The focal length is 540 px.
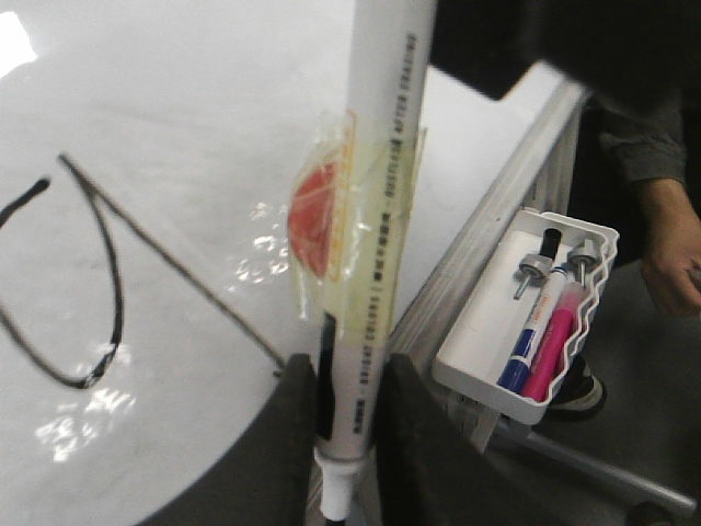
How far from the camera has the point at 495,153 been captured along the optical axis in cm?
31.3

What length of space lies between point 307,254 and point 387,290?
2.8 centimetres

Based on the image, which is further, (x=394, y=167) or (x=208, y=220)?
(x=208, y=220)

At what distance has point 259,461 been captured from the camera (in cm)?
7.4

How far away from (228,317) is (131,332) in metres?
0.032

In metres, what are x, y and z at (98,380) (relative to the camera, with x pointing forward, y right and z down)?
(0.157, -0.073, 0.040)

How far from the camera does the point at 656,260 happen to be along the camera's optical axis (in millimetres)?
717

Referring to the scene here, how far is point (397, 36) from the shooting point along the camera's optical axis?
7.6 centimetres

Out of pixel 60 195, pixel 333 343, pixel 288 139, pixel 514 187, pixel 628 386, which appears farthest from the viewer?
pixel 628 386

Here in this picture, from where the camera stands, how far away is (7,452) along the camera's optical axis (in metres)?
0.140

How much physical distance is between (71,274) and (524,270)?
38.7 cm

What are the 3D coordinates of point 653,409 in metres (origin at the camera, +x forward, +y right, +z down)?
(1.128, 0.625, 0.347)

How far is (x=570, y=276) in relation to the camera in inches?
18.38

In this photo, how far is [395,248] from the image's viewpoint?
10.0cm

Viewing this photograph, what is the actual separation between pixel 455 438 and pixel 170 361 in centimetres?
11.5

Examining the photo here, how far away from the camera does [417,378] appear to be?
102 millimetres

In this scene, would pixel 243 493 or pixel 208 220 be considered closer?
pixel 243 493

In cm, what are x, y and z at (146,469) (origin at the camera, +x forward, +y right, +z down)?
(15.7, -5.9, 6.6)

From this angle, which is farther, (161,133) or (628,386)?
(628,386)

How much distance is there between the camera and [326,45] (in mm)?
261

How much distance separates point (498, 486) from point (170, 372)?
12.5cm

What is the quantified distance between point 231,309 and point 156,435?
0.046 meters

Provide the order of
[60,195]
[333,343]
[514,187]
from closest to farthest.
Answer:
[333,343] < [60,195] < [514,187]
